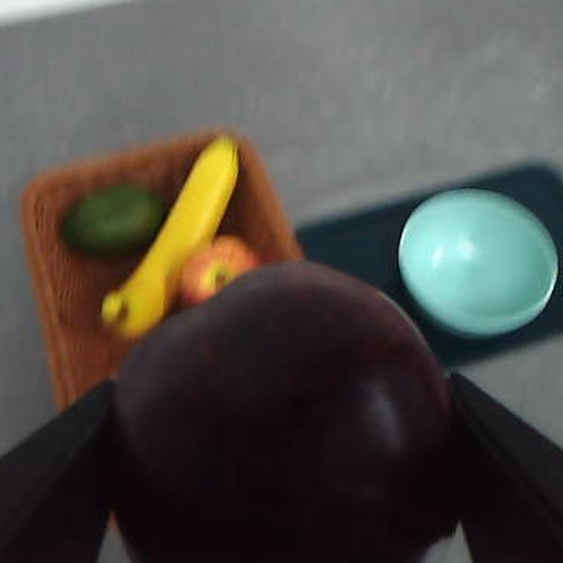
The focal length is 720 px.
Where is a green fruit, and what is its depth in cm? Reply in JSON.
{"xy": [113, 219], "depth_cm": 57.4}
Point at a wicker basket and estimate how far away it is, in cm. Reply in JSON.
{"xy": [68, 302], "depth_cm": 55.3}
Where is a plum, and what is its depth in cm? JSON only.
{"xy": [280, 432], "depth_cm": 9.1}
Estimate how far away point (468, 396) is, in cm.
11.1
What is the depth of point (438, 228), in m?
0.634
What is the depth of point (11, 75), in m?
0.741
